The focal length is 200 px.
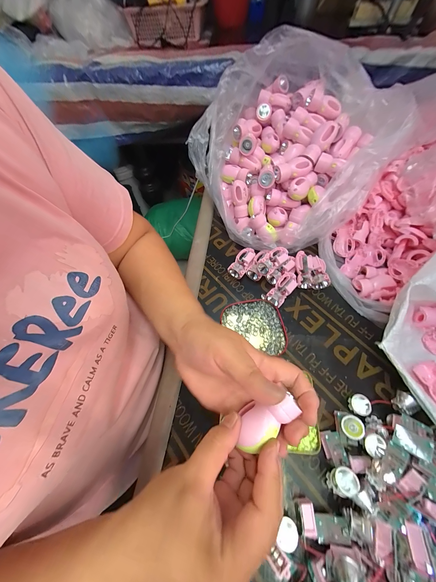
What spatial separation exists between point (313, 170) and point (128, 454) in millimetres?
561

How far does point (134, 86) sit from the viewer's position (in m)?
0.687

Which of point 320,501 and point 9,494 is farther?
point 320,501

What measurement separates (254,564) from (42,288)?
24.9 centimetres

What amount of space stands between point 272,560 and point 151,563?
0.526 feet

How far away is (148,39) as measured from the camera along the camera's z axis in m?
0.863

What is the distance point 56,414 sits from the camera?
167 mm

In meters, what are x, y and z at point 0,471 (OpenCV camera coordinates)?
(-0.143, 0.118, 0.135)

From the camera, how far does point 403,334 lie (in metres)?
0.304

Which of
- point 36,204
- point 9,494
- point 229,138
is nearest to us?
point 9,494

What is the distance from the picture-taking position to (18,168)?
16.7cm

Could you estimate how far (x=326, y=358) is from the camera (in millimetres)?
315

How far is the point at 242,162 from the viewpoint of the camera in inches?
16.06

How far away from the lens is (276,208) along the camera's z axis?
40.1cm

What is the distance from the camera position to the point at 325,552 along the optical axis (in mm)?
208

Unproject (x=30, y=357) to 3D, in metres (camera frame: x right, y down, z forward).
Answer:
(-0.141, 0.050, 0.154)

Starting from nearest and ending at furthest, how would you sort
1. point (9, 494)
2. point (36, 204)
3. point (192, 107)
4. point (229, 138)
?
point (9, 494)
point (36, 204)
point (229, 138)
point (192, 107)

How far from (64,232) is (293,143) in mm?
419

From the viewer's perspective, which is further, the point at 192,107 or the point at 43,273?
the point at 192,107

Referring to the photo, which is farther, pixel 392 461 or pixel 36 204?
pixel 392 461

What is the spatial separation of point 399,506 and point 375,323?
21.9cm

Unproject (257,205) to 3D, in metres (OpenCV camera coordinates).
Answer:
(0.079, -0.171, 0.412)

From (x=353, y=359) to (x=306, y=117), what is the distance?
0.442 meters
